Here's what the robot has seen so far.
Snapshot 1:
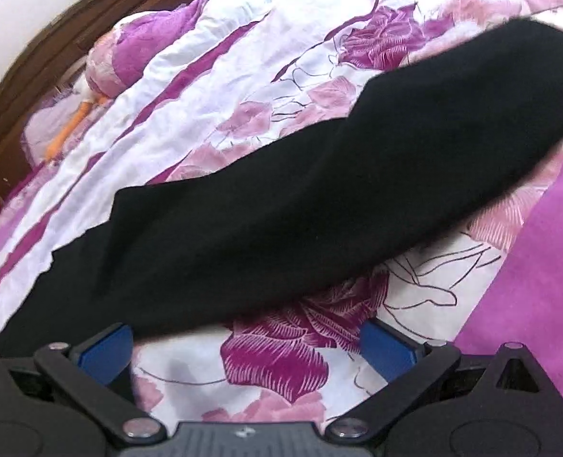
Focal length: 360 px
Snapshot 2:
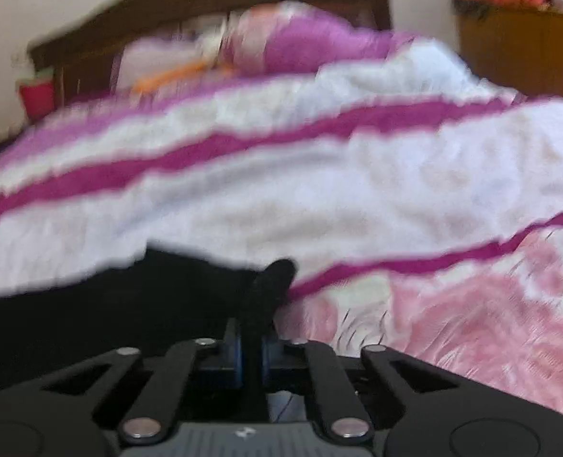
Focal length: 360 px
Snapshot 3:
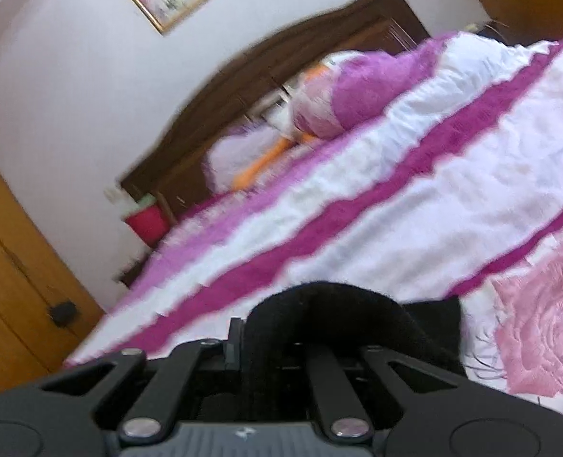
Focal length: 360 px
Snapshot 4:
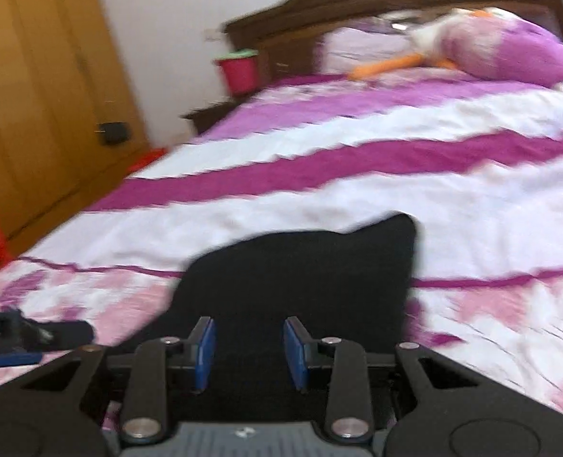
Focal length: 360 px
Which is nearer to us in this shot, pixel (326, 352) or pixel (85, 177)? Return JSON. {"result": "pixel (326, 352)"}
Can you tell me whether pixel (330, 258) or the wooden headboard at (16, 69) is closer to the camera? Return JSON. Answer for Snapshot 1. {"result": "pixel (330, 258)"}
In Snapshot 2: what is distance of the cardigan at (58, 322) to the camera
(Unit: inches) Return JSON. {"result_in": 7.5}
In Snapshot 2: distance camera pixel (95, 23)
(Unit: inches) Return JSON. {"result_in": 61.2}
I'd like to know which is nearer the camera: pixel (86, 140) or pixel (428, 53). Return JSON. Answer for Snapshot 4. {"result": "pixel (428, 53)"}
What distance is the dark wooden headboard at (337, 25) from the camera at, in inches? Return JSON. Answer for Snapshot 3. {"result_in": 70.7}
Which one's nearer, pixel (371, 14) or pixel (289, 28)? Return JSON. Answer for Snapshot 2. {"result": "pixel (289, 28)"}
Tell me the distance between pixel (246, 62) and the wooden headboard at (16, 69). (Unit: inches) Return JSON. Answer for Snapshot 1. {"result_in": 77.7}
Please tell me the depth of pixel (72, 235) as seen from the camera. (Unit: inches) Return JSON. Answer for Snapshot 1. {"result_in": 13.9}
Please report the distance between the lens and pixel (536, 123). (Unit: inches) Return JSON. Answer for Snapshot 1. {"result_in": 5.2}
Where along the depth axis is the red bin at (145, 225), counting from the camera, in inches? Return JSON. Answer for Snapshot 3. {"result_in": 81.8}
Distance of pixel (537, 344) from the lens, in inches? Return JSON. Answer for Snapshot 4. {"result_in": 7.7}
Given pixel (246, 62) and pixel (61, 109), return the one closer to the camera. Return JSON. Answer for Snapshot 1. {"result": "pixel (246, 62)"}
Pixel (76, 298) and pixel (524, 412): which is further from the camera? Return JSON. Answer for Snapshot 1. {"result": "pixel (76, 298)"}
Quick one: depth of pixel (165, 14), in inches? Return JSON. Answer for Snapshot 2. {"result_in": 63.4}
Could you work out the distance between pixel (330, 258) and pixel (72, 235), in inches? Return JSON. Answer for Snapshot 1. {"result_in": 12.9}
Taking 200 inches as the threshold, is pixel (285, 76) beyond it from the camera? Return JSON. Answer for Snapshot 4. {"result": false}
